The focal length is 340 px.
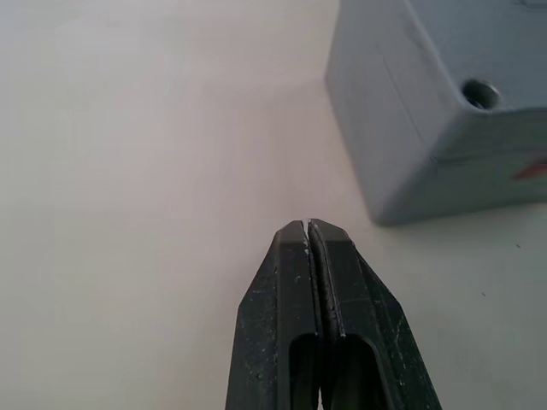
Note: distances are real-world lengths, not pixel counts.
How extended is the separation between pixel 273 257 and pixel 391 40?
60 millimetres

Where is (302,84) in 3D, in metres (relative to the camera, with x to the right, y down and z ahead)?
(0.011, -0.049, 0.137)

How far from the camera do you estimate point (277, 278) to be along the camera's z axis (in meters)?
0.066

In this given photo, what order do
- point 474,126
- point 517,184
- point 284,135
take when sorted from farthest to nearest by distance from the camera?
1. point 284,135
2. point 517,184
3. point 474,126

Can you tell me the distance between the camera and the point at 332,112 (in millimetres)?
133

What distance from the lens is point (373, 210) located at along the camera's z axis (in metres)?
0.115

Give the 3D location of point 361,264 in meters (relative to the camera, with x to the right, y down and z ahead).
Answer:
(0.018, 0.013, 0.071)

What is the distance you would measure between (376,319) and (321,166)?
0.068m

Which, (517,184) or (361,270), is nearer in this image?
(361,270)

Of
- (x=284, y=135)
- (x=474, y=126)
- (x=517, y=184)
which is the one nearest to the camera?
(x=474, y=126)

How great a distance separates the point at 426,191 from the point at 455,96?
0.103ft

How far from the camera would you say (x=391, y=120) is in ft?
0.294

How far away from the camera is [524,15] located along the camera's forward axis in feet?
0.262

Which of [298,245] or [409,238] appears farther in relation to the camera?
[409,238]

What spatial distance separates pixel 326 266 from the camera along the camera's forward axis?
7.0 centimetres

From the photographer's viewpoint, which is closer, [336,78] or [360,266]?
[360,266]

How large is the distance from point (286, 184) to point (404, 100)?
4.8 centimetres

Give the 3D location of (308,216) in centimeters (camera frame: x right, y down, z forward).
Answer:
(1.1, 0.4, 11.2)

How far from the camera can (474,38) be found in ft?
0.245

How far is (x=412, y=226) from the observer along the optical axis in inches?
4.44

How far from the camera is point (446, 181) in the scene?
8.8cm

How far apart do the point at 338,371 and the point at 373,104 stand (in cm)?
7.2
